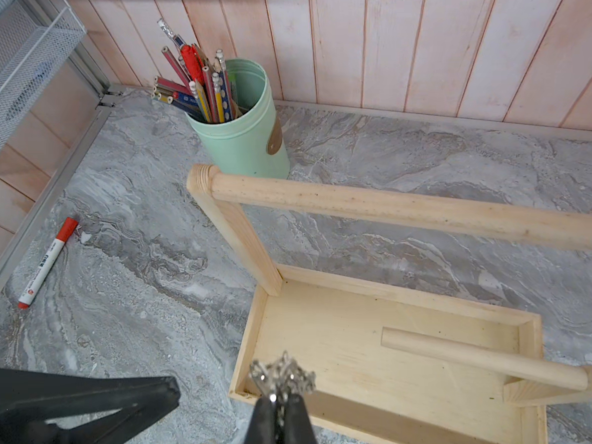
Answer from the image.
Q: Of the point at (218, 185) and the point at (233, 54), which one is farther from the camera? Format: JSON
A: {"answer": "point at (233, 54)"}
Q: Taking depth into account, what's the distance between the point at (518, 73) and the point at (406, 343)? (Unit: m) Format: JSON
A: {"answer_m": 0.389}
Q: Depth difference? the point at (518, 73) vs. the point at (406, 343). (Unit: m) Format: JSON
A: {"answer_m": 0.195}
Q: Compute the depth of the point at (474, 415) in camera coordinates. (Unit: m) Format: JSON
A: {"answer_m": 0.357}
Q: How far is the point at (206, 14) from where the picture was taken? (Unit: m) Format: JSON
A: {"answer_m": 0.520}
Q: Give the depth of the point at (329, 391) relative to the camera. (Unit: m) Format: JSON
A: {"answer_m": 0.388}
Q: Find the real distance, not the image one, between the point at (218, 185) and the point at (206, 14). (Unit: m) Format: JSON
A: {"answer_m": 0.414}
